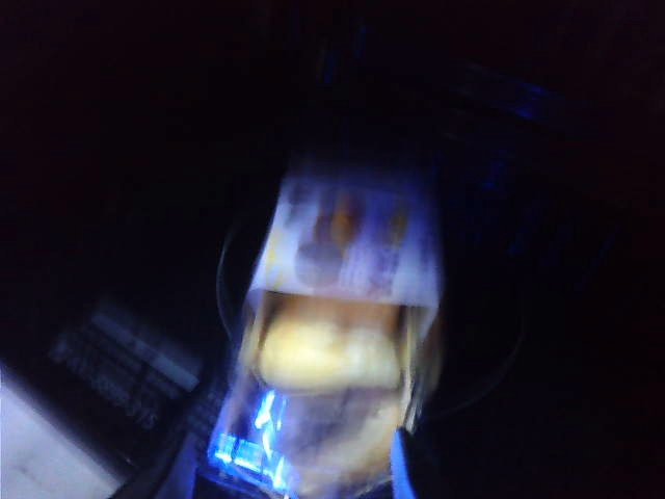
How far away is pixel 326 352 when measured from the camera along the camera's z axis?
164 mm

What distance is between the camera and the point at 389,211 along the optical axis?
19.4cm

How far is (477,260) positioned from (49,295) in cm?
22.4

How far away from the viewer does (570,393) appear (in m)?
0.219

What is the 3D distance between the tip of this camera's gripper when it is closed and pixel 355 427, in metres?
0.074

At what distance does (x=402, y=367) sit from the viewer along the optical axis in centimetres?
17.0

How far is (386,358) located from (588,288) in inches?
6.14

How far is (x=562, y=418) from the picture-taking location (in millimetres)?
211

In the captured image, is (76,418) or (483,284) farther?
(483,284)

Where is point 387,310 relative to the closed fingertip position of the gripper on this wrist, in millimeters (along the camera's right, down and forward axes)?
(26, -15, 71)

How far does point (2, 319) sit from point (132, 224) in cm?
7.6

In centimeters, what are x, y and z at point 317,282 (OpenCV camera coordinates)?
(-0.7, 1.2, 16.7)

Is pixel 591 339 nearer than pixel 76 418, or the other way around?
pixel 76 418

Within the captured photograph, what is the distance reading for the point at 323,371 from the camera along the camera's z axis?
164mm

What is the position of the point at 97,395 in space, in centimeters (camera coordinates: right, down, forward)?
(-10.1, 6.1, 19.8)

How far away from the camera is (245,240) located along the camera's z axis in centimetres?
26.5

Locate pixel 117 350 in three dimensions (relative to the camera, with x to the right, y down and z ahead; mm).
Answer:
(-99, 46, 212)

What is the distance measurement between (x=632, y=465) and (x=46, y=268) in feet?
0.933

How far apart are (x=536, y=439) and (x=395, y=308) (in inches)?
3.77

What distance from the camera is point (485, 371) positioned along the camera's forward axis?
0.223 m

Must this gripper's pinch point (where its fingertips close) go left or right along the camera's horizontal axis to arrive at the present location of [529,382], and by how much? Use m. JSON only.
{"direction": "right", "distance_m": 0.098}

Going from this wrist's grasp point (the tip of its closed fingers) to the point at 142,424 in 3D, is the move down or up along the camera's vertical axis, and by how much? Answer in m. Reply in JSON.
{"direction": "down", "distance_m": 0.034}

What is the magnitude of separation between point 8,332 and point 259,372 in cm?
12.8

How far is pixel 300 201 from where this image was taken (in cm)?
19.0
